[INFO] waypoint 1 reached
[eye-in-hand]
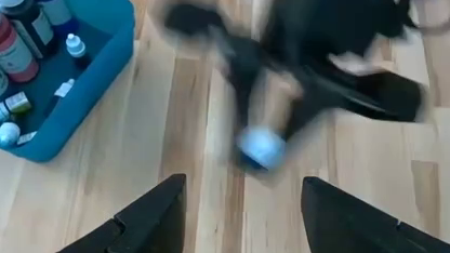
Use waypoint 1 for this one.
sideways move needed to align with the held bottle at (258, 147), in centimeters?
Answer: right by 1.9 centimetres
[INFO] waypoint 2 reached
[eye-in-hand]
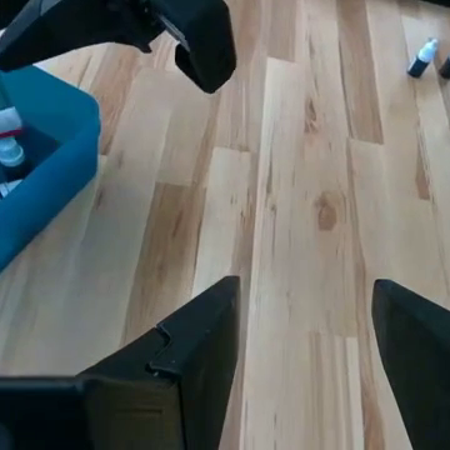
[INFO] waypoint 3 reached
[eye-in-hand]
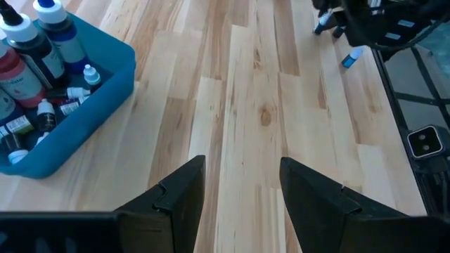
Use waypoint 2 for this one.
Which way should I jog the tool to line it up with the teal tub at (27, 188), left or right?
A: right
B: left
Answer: B: left
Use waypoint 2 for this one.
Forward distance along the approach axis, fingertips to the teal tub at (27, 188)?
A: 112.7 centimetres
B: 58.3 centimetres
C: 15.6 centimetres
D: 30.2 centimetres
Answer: C: 15.6 centimetres
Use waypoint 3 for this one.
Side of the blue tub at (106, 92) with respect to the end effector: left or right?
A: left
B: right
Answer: A: left
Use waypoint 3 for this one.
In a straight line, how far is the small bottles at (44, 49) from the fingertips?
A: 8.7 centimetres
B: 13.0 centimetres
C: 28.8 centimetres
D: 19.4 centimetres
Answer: C: 28.8 centimetres
